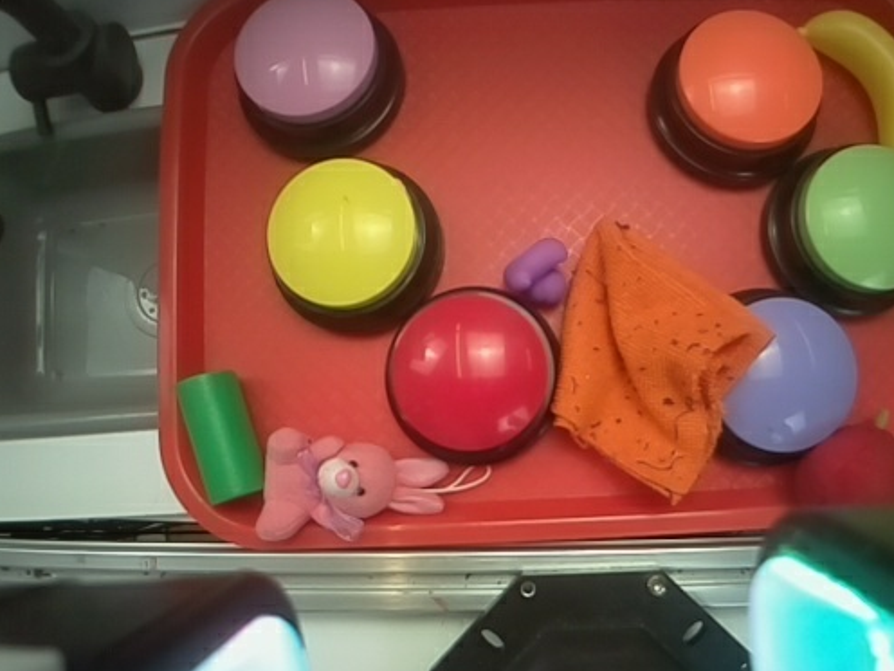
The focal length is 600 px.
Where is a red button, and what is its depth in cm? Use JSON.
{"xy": [471, 372], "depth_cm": 26.5}
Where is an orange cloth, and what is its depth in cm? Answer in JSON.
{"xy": [646, 354], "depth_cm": 25.7}
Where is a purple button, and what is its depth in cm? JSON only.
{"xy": [799, 379], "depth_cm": 26.1}
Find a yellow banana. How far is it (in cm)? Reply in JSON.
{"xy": [875, 67], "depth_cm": 28.2}
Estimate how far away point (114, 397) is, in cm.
29.4
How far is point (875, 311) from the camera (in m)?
0.289
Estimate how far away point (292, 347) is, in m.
0.296
